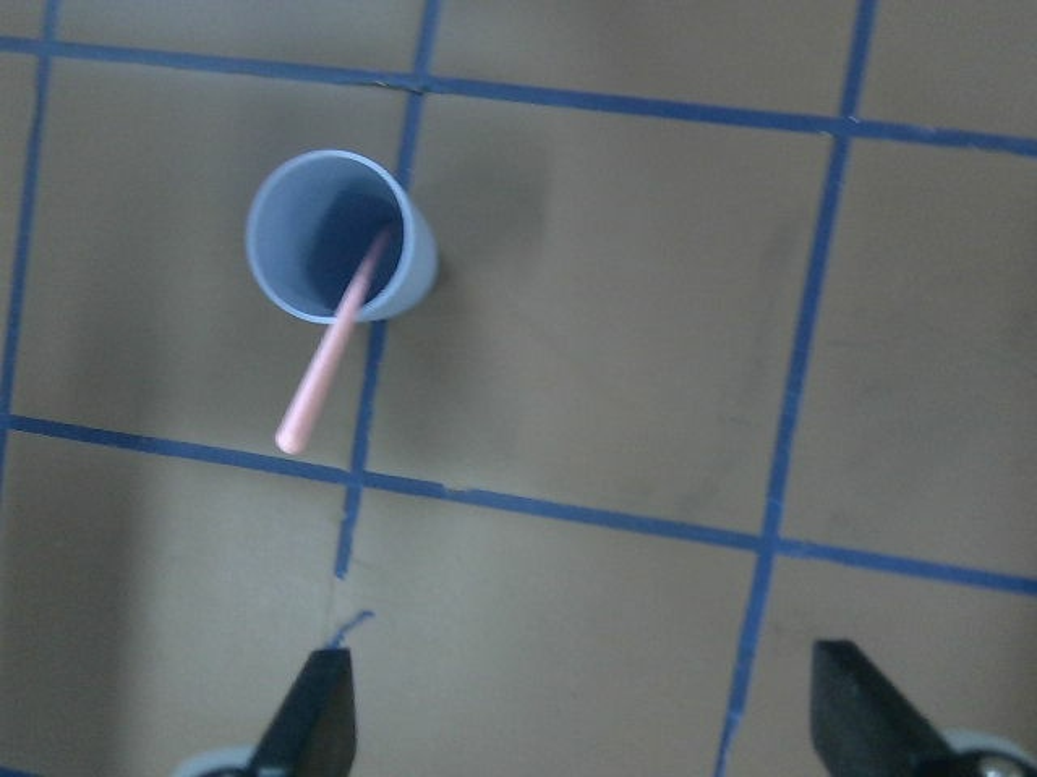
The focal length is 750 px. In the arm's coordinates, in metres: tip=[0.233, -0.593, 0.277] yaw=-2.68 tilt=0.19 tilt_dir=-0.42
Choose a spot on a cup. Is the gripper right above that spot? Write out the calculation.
Cup: pixel (326, 203)
Where the gripper would land: (603, 503)
Error right in the picture ≈ -0.137 m
Error up in the picture ≈ 0.165 m
Picture right, in the arm's axes = (cos(yaw), sin(yaw)) = (cos(-2.68), sin(-2.68)) = (-0.895, -0.445)
Picture up, in the arm's axes = (-sin(yaw), cos(yaw)) = (0.445, -0.895)
Move = error right × picture right + error up × picture up = -0.137 × (-0.895, -0.445) + 0.165 × (0.445, -0.895) = (0.196, -0.087) m
Goal = tip + move = (0.233, -0.593) + (0.196, -0.087) = (0.429, -0.680) m
Length of the move = √(0.196² + (-0.087)²) = 0.214 m
Lined up (within 0.02 m)? 0.214 ≥ 0.02, so no
